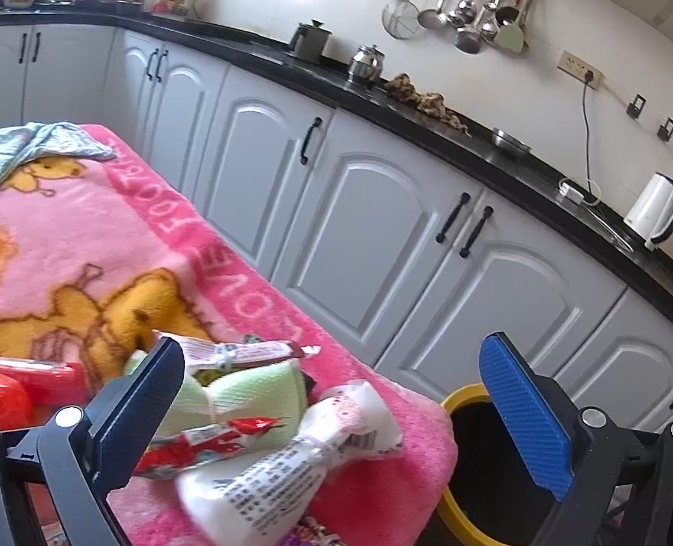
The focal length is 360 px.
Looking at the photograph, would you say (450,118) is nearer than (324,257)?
No

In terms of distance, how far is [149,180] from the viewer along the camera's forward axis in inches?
18.41

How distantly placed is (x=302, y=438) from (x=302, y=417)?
1.34 inches

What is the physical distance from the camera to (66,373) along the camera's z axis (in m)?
0.198

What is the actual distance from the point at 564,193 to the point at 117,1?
2.253 m

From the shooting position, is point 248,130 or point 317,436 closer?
point 317,436

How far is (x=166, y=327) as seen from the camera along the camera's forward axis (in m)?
0.304

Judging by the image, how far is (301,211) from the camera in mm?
953

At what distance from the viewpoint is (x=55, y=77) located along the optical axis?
1.030m

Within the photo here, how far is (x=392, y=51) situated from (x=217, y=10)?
1061mm

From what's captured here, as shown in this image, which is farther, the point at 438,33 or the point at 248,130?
the point at 438,33

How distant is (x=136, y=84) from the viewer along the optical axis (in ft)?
3.809

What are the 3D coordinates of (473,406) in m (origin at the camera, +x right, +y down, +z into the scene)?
(0.198, 0.196, 0.477)

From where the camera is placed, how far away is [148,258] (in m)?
0.359

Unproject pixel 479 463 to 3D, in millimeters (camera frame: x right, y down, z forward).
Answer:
(239, 323, 518)

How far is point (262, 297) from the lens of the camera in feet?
1.274

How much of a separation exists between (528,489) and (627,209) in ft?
3.354
